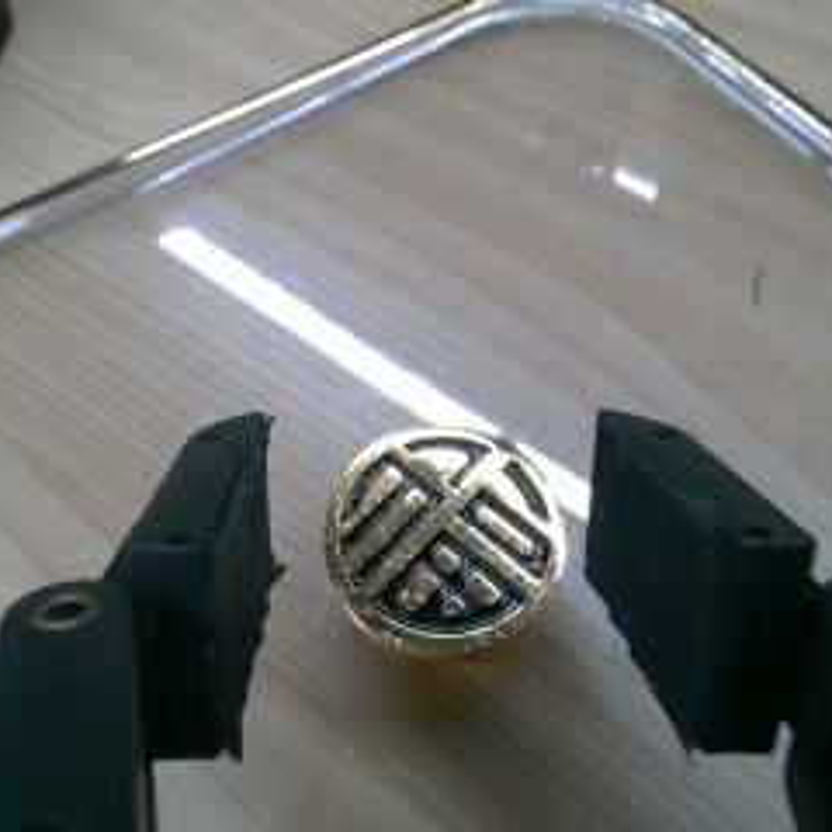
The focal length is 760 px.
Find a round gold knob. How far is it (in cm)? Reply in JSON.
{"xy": [445, 535], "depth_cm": 9.5}
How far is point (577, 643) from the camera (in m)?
0.121
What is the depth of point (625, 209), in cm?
16.5
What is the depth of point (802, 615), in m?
0.066
